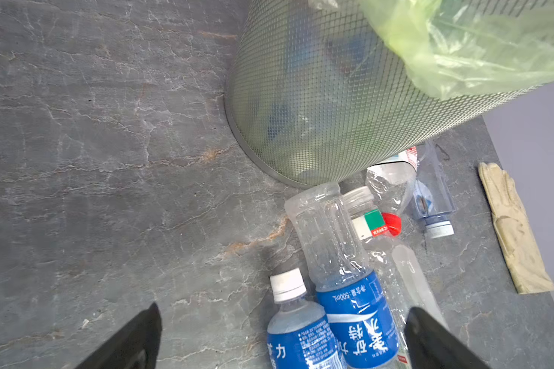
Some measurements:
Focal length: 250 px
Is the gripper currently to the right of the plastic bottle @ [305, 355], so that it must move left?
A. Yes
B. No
B
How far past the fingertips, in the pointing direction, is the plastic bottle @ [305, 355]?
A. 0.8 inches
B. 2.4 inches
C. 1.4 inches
B
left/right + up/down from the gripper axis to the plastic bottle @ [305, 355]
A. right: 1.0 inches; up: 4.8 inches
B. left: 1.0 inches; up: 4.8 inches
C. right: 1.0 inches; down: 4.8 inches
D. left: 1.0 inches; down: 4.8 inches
C
